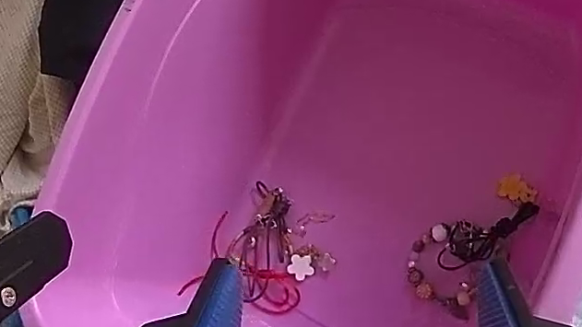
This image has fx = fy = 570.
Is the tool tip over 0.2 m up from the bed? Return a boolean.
True

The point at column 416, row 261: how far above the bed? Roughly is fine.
0.00 m

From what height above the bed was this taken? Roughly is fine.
0.40 m

